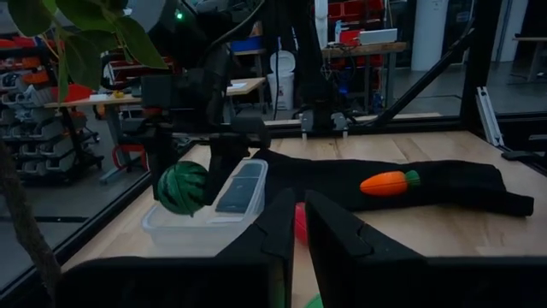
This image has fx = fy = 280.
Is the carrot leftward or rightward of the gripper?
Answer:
right
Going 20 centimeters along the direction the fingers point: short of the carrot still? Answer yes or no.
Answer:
yes
